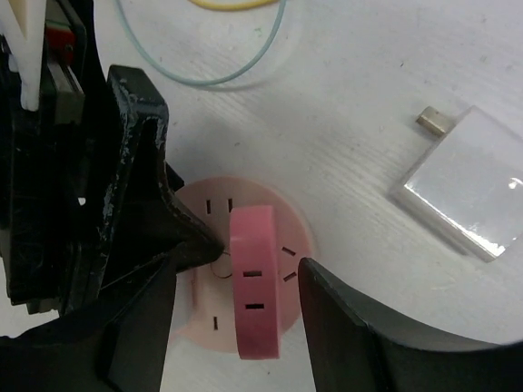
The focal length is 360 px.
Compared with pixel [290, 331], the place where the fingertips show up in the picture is higher.
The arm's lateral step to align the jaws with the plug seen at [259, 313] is 1 cm right.
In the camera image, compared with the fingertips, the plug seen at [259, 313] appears lower.
